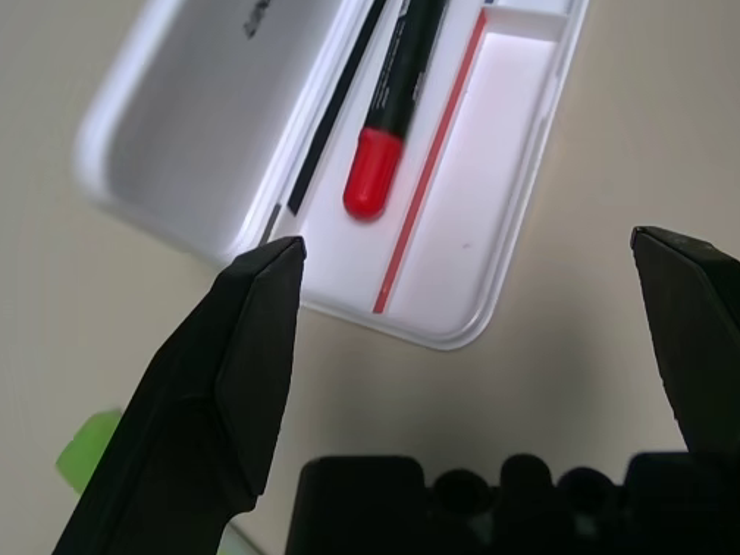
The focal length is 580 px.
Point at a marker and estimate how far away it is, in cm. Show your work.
Location: (398, 90)
Edges: (379, 77), (421, 90)
Apparent size = sqrt((421 - 379)^2 + (90 - 77)^2) = 44 px
Actual size ≈ 1.8 cm
Distance = focal length * actual size / apparent size = 580 * 1.8 / 44 = 23.7 cm
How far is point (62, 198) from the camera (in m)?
0.26
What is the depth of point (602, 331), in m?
0.20
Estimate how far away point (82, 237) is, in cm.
24.7
